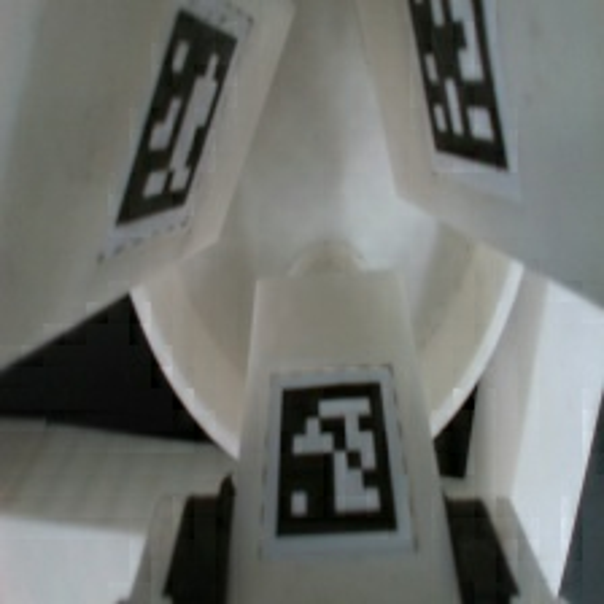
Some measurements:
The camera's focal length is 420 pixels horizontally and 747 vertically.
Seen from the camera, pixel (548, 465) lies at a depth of 13.1 centimeters.
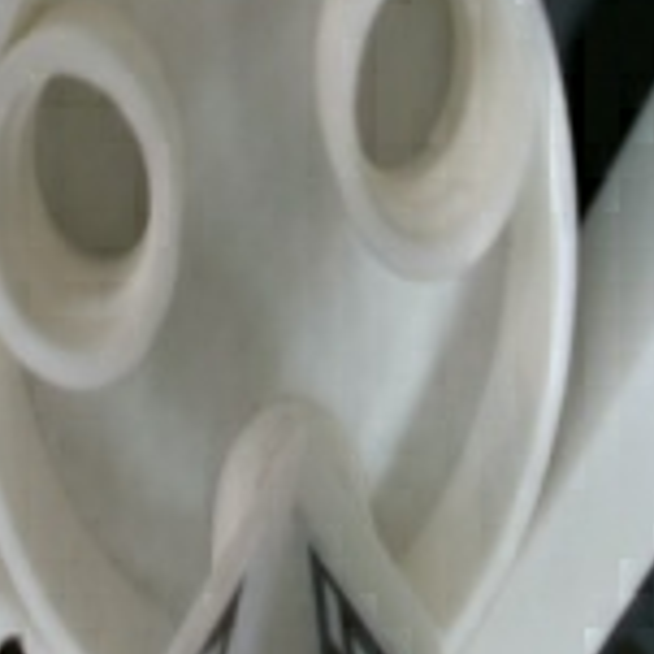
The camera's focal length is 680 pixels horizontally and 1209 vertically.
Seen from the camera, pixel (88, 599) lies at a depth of 12.7 centimeters.
